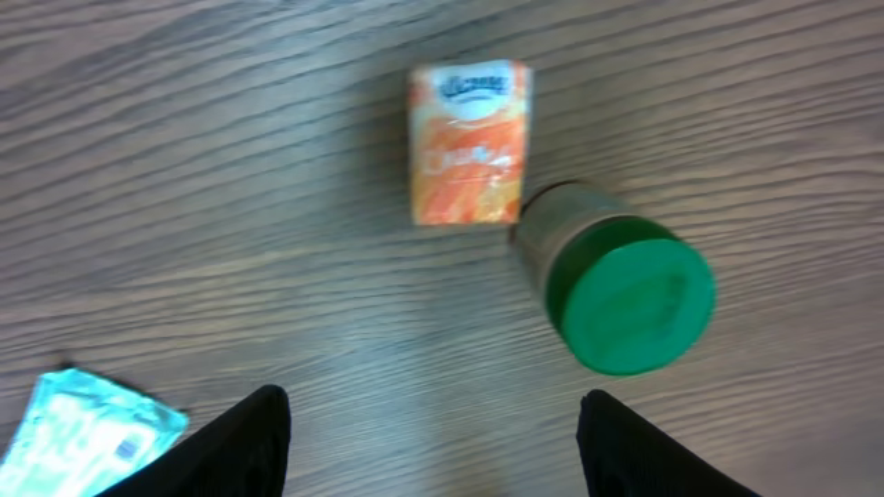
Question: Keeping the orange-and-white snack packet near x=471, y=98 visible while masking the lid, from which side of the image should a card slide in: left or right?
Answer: Right

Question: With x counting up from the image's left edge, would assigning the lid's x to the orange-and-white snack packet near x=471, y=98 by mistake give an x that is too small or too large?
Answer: Too large

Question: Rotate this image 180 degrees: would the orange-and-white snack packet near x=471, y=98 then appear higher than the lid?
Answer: No

